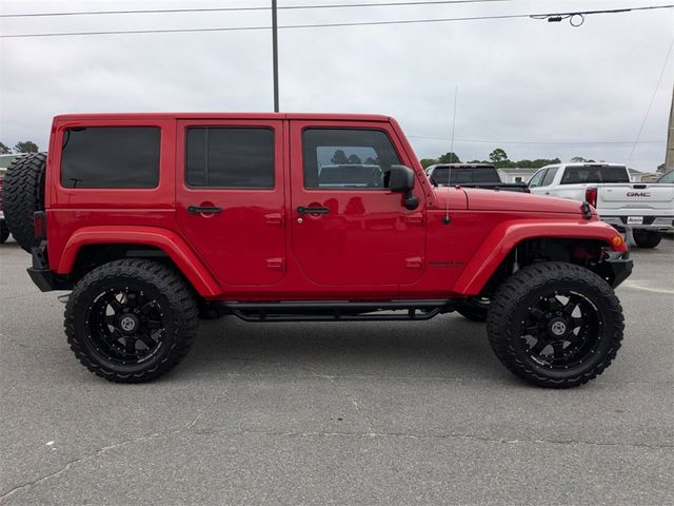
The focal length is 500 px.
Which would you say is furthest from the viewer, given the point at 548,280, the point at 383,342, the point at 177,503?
the point at 383,342

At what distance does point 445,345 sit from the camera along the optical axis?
451 cm

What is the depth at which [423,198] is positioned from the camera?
141 inches

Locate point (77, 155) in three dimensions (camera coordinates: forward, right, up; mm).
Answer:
(3590, -1875, 704)

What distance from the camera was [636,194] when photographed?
956cm

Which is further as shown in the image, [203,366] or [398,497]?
[203,366]

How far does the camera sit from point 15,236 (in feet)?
12.8

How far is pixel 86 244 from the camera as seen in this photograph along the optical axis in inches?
138

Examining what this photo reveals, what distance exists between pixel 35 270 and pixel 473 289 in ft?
10.6

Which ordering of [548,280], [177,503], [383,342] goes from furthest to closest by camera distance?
[383,342]
[548,280]
[177,503]

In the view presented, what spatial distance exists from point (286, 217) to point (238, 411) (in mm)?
1344

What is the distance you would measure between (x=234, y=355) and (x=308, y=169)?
1732 millimetres

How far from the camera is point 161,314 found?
3510mm

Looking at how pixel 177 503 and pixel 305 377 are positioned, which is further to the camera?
pixel 305 377

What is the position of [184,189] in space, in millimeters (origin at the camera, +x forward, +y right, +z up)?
(3539, -1084, 454)

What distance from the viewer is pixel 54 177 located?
356 cm

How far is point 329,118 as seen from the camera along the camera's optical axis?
3648 millimetres

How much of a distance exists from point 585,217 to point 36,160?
415 centimetres

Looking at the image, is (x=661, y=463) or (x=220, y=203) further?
(x=220, y=203)

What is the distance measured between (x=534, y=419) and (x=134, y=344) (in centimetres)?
278

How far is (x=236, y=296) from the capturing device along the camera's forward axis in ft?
12.2

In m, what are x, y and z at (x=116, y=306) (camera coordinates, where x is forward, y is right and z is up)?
(3.61, -1.60, -0.39)

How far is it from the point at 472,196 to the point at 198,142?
80.4 inches
